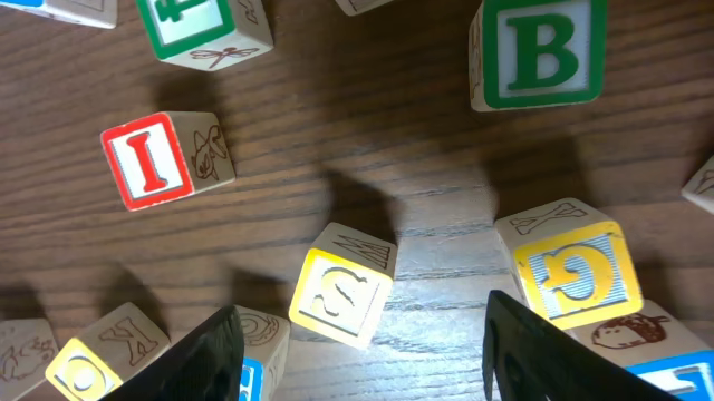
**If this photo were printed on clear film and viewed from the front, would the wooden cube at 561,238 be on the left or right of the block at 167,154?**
right

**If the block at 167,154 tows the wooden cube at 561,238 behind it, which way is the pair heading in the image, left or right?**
left

